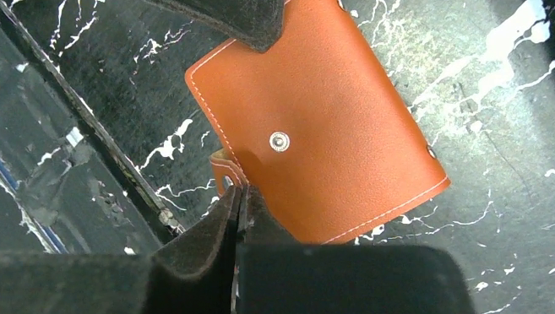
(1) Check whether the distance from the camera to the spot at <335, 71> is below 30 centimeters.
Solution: yes
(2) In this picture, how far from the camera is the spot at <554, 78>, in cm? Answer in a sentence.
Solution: The estimated depth of the spot at <554, 78> from the camera is 15.2 centimeters.
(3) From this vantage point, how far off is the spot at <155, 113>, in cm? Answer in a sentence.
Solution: The camera is separated from the spot at <155, 113> by 19.3 centimeters.
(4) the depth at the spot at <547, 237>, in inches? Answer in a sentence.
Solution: The spot at <547, 237> has a depth from the camera of 6.4 inches.
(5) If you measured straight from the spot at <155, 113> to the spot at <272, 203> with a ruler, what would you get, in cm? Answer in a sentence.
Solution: Between the spot at <155, 113> and the spot at <272, 203>, the distance is 8.1 centimeters.
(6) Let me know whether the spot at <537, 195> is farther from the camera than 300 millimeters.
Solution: no
